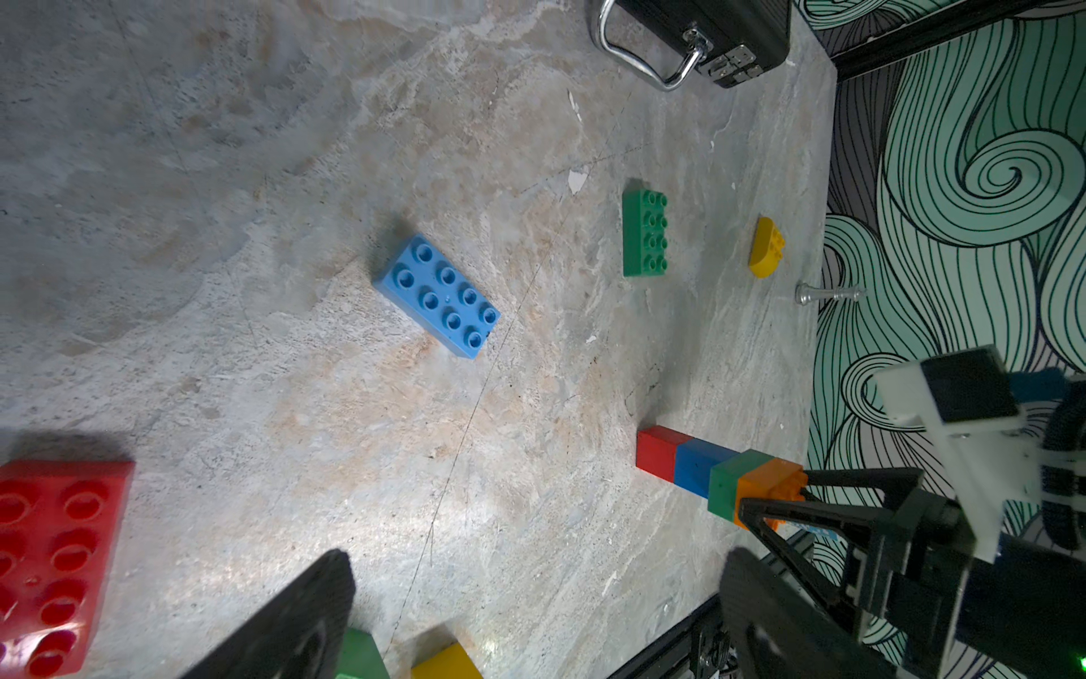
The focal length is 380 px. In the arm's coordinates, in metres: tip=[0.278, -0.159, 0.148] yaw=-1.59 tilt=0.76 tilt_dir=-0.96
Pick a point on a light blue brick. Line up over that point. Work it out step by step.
Light blue brick: pixel (420, 281)
Going straight down, the gripper lands at: (377, 436)
Offset right in the image: about 0.018 m
Offset up in the image: about 0.077 m
Image right, in the arm's axes = (cos(yaw), sin(yaw)) = (cos(-1.59), sin(-1.59)) = (-0.019, -1.000)
Image up, in the arm's axes = (-sin(yaw), cos(yaw)) = (1.000, -0.019)
Move = offset right * image right + offset up * image up = 0.018 * (-0.019, -1.000) + 0.077 * (1.000, -0.019) = (0.077, -0.019) m
Goal = tip + move = (0.278, -0.159) + (0.077, -0.019) = (0.355, -0.178) m
Distance to move = sqrt(0.077^2 + (-0.019)^2) = 0.079 m
Lined up to begin with (within 0.02 m)? 0.079 >= 0.02, so no
